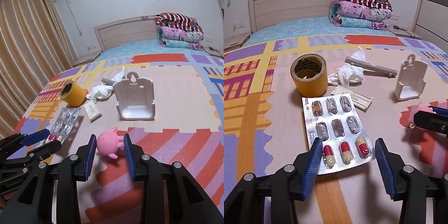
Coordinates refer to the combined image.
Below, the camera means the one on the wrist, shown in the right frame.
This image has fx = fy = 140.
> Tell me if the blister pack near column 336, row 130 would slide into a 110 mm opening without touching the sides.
Yes
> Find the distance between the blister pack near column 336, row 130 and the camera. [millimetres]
Approximately 134 mm
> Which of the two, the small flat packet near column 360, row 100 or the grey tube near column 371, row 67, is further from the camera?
The grey tube
